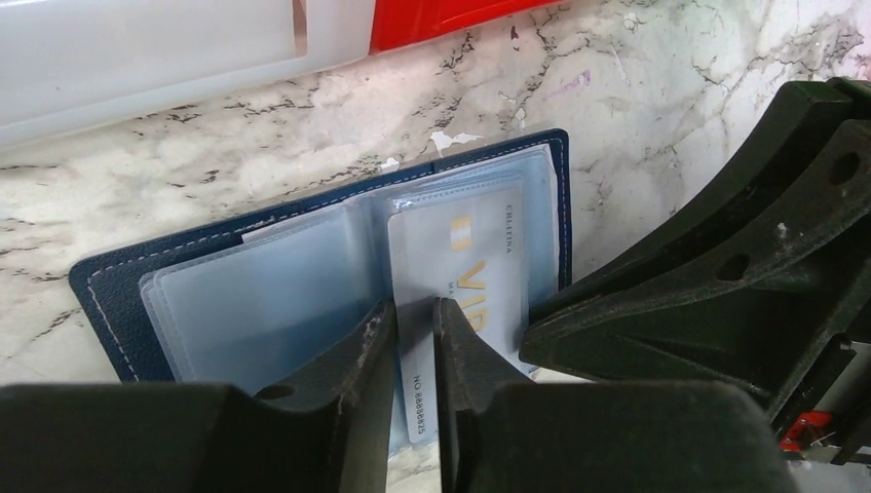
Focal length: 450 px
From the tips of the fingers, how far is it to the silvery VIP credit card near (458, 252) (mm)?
23 mm.
